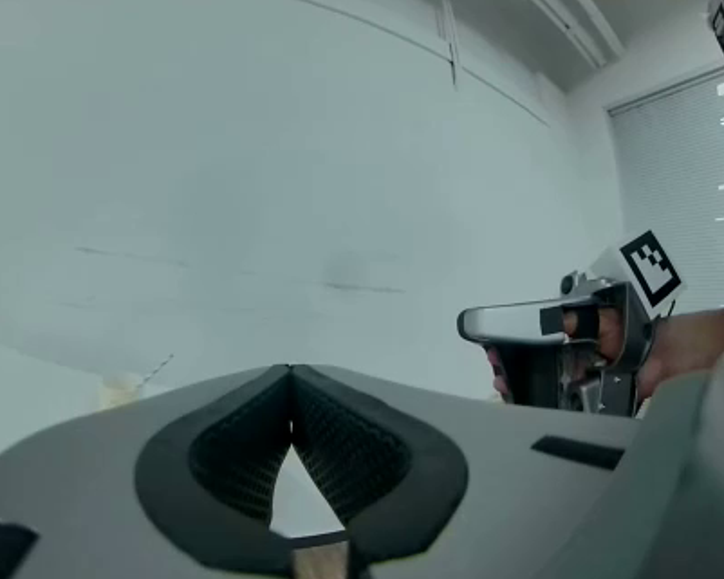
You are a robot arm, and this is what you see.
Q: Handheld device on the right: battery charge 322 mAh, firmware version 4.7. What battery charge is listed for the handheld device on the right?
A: 322 mAh
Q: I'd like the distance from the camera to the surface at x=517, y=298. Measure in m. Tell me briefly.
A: The surface at x=517, y=298 sits about 1.323 m away.
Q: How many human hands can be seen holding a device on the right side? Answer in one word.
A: One
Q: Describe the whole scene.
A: A gripper with dark, textured fingers is in the foreground, facing a large pale wall with a few faint marks. On the right, a hand holds another gripper-like device with a square tag on it. Window blinds are visible behind it at the far right.
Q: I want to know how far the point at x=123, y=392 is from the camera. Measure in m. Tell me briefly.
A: Roughly 0.345 m from the viewpoint.
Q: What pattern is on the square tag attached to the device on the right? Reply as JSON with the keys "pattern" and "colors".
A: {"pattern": "blocky square marker with a thick border", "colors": ["black", "white"]}
